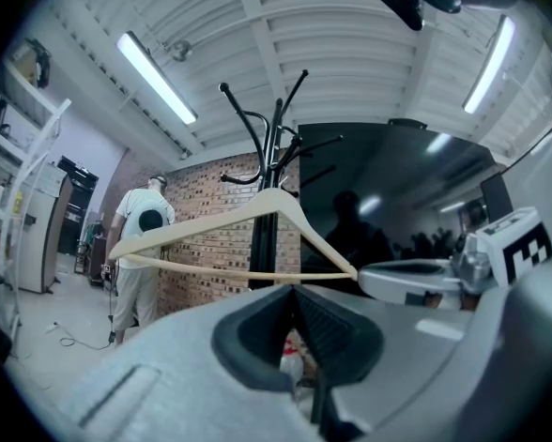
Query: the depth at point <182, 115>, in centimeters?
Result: 106.9 centimeters
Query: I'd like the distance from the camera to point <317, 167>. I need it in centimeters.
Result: 41.3 centimeters
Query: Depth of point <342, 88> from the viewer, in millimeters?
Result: 1030 millimeters
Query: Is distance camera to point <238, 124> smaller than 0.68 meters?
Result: no
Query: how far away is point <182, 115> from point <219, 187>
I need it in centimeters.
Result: 85.1 centimeters
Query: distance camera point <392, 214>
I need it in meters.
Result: 0.314 meters
